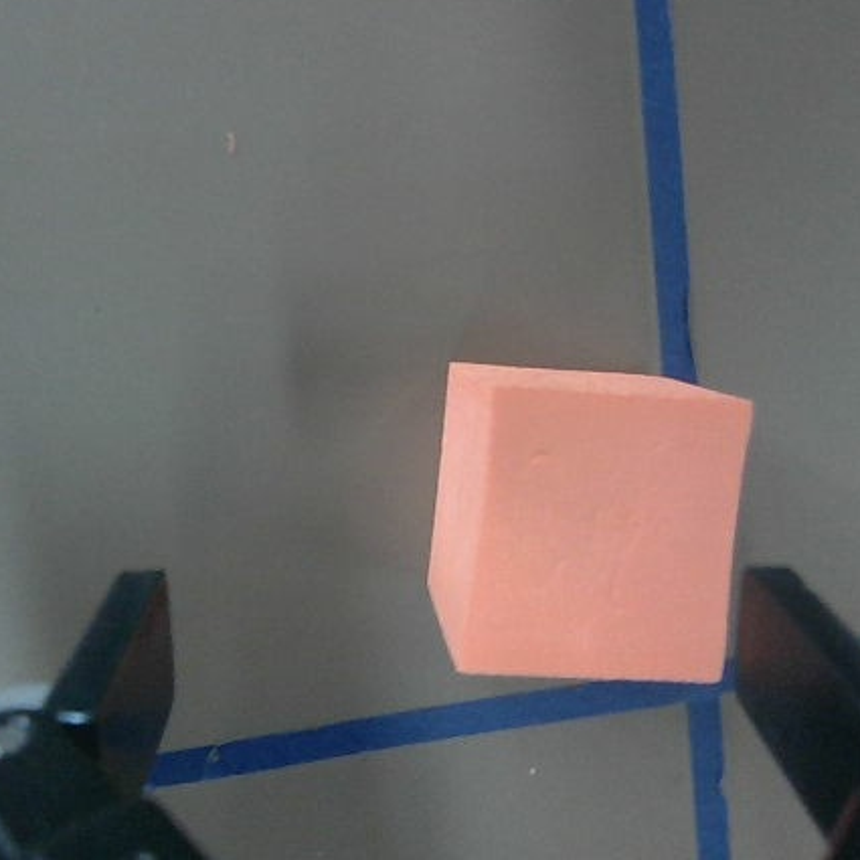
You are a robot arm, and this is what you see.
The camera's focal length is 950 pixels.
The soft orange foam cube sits six centimetres from the gripper's fingertips.
